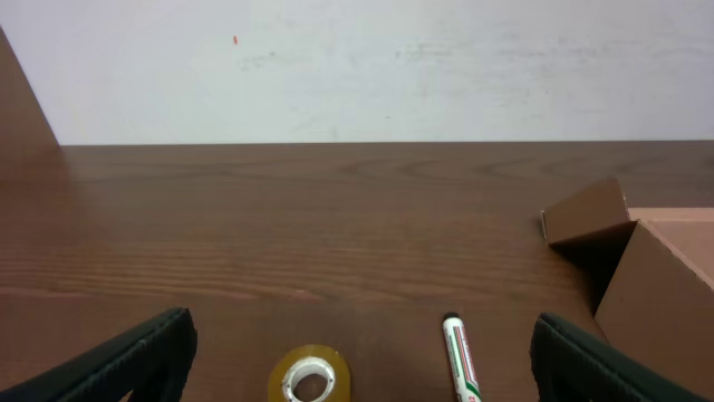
**Along the approach axis only, how far from the fingertips to the marker? Give it in m.**
0.128 m.

**Along the approach axis only, how far from the fingertips to the box located at <655, 308>? Give it in m.**
0.105 m.

**Along the approach axis only, how far from the fingertips to the tape? Give it in m.**
0.107 m.

